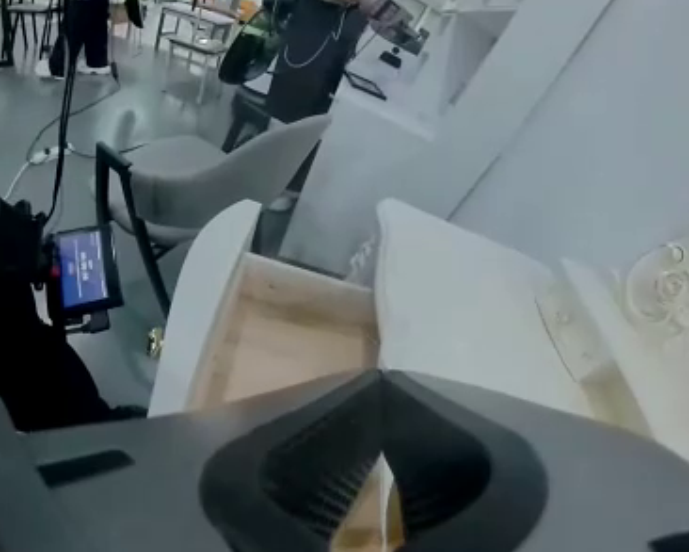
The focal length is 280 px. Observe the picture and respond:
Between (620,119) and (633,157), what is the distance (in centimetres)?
12.6

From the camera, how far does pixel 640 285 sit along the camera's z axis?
1.095 ft

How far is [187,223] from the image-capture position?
1.774 ft

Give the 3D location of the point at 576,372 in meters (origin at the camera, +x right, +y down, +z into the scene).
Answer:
(0.339, 0.158, 0.341)

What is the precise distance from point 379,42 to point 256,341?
215.3 centimetres

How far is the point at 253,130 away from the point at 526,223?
87.3 cm

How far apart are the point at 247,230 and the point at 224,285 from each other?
3.38 inches

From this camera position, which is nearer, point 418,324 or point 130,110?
point 418,324

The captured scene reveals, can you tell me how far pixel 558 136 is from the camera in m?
0.618

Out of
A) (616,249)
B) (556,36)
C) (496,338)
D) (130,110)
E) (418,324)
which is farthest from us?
(130,110)

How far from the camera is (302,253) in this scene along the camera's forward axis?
1302 millimetres

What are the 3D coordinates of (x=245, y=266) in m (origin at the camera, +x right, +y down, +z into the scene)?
(-0.123, -0.010, 0.354)

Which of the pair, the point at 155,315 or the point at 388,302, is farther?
the point at 155,315

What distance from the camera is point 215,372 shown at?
1.069 ft

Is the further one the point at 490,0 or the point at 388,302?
the point at 490,0

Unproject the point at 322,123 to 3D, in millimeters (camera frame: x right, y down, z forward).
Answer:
(-50, -300, 517)

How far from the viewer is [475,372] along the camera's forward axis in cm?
29.5

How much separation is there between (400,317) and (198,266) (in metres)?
0.219

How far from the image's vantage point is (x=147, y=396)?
79.7cm

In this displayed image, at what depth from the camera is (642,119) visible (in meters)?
0.370

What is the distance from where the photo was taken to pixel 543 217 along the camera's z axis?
2.105 feet

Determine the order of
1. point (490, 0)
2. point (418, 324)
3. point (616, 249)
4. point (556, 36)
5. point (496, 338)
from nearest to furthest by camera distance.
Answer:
point (418, 324) < point (496, 338) < point (616, 249) < point (556, 36) < point (490, 0)

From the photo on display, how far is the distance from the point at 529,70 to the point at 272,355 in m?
1.035
